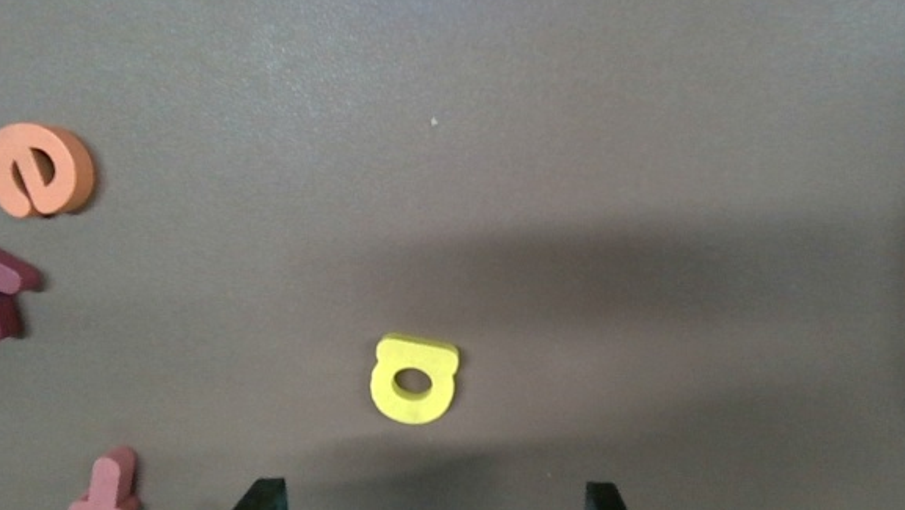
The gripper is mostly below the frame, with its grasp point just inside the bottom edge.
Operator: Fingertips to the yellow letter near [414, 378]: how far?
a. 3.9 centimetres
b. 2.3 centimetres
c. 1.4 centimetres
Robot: a.
